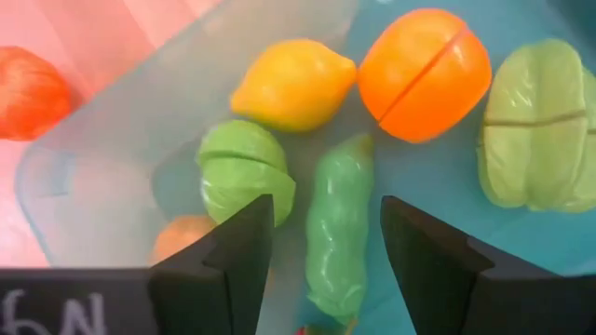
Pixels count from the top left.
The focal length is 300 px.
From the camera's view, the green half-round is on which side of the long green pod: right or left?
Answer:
left
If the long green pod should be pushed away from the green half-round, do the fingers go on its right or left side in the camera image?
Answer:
left
